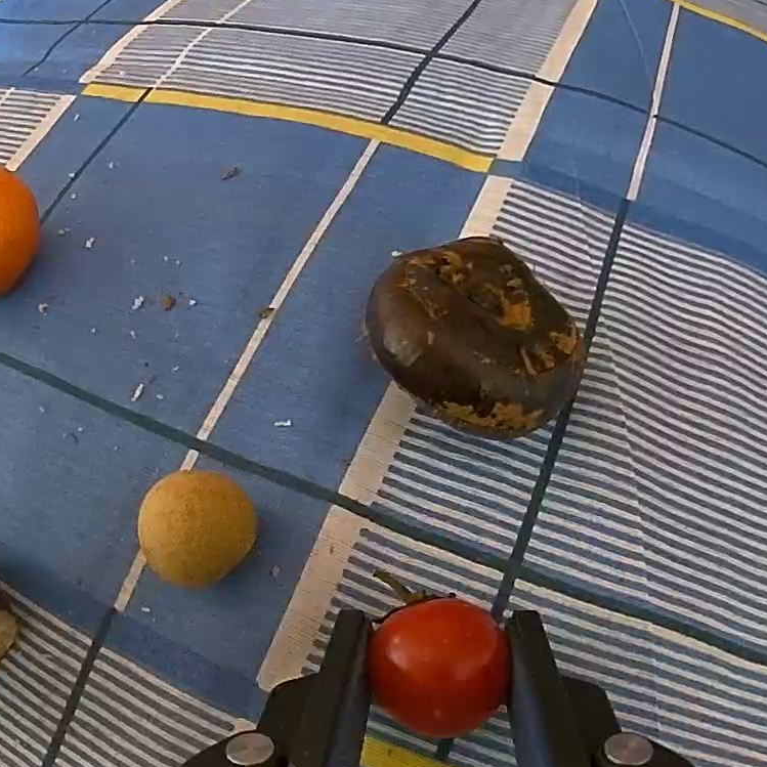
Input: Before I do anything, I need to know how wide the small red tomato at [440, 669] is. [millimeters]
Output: That'd be about 25 mm.
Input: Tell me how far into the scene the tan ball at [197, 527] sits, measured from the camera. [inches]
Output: I'd say 4 in.
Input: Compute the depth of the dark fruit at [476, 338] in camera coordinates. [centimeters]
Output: 12 cm from the camera.
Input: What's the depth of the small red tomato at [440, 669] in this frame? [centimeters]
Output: It's roughly 10 cm from the lens.
